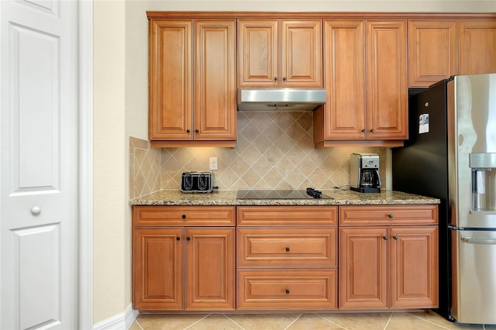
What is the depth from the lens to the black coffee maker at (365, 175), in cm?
225.4
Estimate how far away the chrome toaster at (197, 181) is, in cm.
230.7
